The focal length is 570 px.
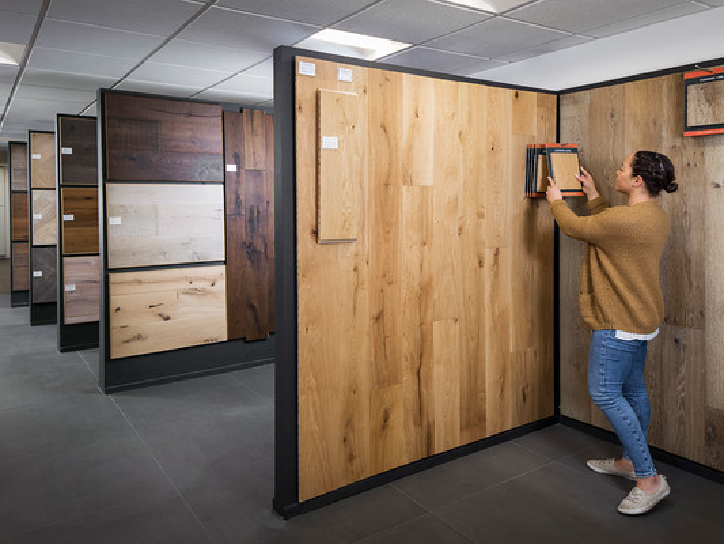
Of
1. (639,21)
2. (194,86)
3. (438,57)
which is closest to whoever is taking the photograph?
(639,21)

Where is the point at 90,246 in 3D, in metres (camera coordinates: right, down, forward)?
(-2.57, -0.24, 5.49)

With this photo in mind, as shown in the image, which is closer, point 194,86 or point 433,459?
point 433,459

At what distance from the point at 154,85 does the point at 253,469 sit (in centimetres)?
332

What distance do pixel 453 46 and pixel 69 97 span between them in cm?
354

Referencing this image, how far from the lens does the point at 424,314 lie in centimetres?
290

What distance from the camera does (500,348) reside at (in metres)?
3.22

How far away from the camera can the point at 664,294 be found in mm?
2914

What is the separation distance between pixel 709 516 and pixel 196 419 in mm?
2885

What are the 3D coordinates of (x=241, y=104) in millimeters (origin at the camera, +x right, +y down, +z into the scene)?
(-1181, -1641, 5638)

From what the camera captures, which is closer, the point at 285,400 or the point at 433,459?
the point at 285,400

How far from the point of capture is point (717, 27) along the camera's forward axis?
273 cm

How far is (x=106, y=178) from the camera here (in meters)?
4.18

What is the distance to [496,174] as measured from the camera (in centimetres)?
311

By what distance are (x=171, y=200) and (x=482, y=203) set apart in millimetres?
2537

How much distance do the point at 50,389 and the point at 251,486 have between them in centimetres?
240

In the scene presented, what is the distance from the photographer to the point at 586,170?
126 inches

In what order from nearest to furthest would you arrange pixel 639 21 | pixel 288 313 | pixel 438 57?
pixel 288 313
pixel 639 21
pixel 438 57

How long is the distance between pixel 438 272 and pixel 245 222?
7.78 feet

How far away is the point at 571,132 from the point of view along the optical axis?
333cm

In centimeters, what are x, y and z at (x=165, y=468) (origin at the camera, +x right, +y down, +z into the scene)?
(-103, 102, 302)

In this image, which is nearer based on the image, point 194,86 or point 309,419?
point 309,419

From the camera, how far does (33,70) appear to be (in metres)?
4.23
